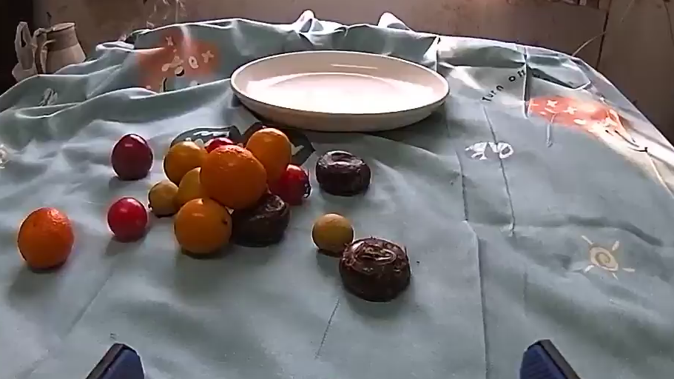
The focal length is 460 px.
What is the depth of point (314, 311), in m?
0.260
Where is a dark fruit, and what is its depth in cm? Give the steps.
Position in the image: (375, 269)
Edges: (339, 269), (410, 269)
Size in pixels = 410 - 339 = 71 px
Actual size ≈ 4.3 cm
Distance from the camera = focal length * actual size / size in pixels = 460 * 4.3 / 71 = 27.9 cm
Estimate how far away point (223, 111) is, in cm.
49.8
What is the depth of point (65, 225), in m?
0.280
